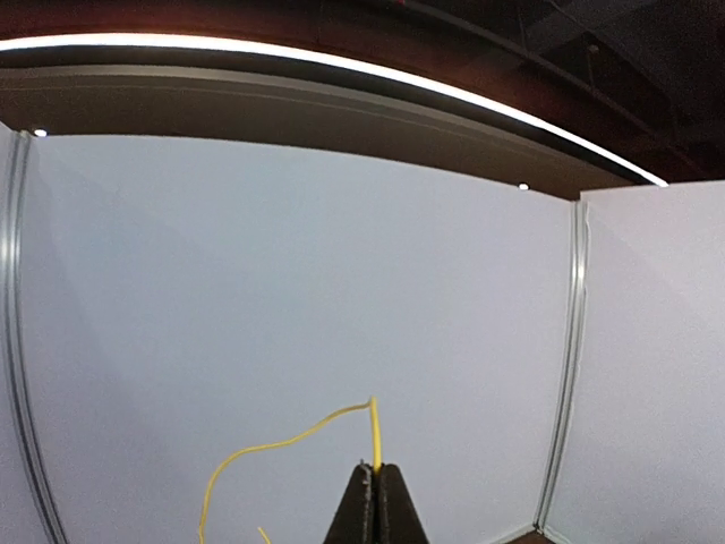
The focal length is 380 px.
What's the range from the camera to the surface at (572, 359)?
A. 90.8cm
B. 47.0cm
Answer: A
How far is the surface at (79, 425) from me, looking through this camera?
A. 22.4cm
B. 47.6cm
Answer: B
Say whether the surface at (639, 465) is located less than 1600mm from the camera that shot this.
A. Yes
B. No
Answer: A
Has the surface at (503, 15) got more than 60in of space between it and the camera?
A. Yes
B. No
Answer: A
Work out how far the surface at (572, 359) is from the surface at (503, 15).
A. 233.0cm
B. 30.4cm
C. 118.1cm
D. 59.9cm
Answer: A
